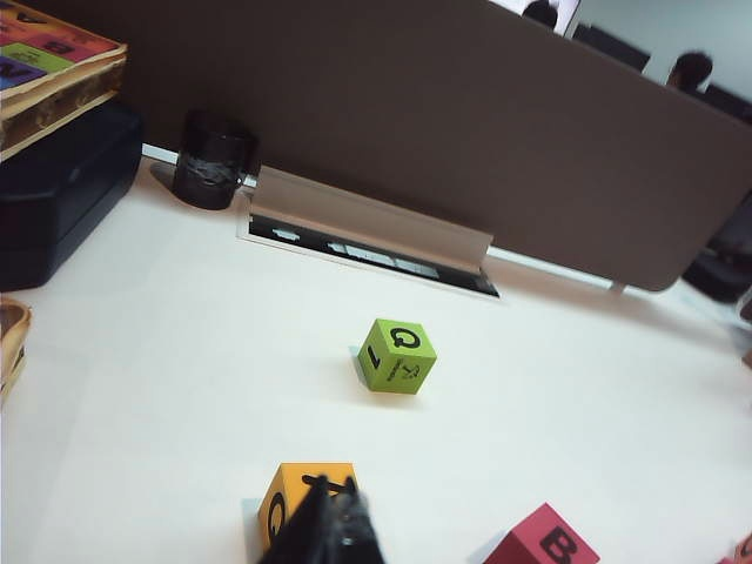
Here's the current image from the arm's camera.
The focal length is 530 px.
The left/right displacement of the magenta block @ (543, 543) relative to the tool tip is 11.5 cm right.
In this image, the yellow block @ (274, 516) sits on the gripper's left.
Aiming the end effector at the magenta block @ (543, 543) requires, in the camera image, a move down.
Projected onto the approach axis, the distance from the fingertips to the magenta block @ (543, 543) comes to 17.0 cm.
